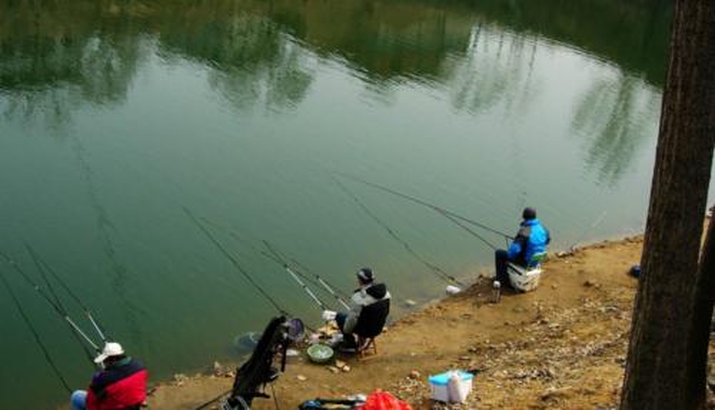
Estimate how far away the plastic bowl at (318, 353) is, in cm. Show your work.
Edge pixels: (305, 353), (334, 353)
Actual size ~ 34.4 cm
Size in pixels = 334 - 305 = 29 px
Focal length ~ 780 px
Distance from the camera = focal length * actual size / size in pixels = 780 * 34.4 / 29 = 925.2 cm
